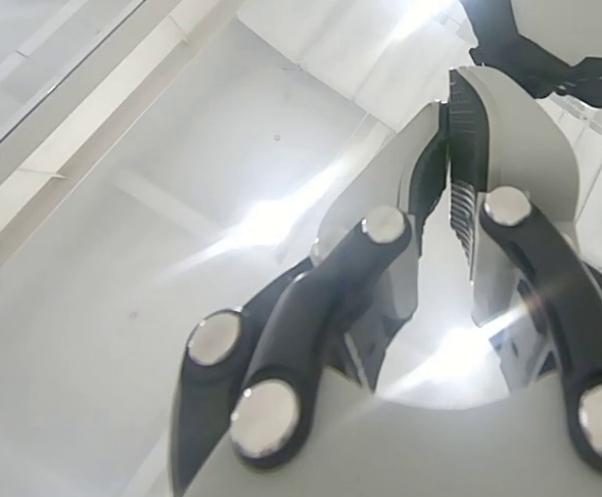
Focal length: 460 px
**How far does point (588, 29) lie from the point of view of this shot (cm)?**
10.1 cm

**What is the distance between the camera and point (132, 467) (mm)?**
5061 mm

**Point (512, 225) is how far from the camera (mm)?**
81 mm

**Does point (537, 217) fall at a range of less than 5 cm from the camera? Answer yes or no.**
no

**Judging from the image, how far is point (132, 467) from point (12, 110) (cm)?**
308.8 cm

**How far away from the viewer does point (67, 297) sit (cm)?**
493.0 cm

